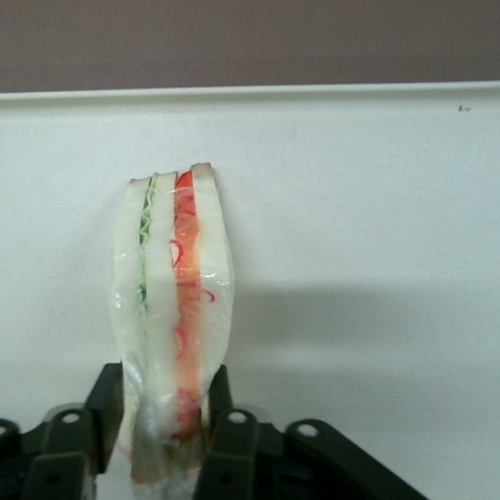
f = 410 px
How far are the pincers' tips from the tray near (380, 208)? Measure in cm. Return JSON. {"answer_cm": 14.8}
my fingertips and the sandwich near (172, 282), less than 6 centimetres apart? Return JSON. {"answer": true}
